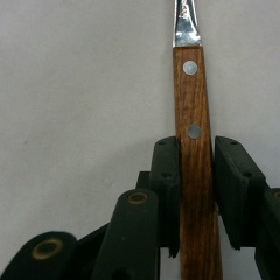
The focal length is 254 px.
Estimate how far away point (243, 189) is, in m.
0.070
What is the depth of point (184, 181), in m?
0.088
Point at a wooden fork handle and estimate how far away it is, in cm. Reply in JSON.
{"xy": [195, 175], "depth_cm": 8.8}
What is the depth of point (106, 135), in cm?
11.2
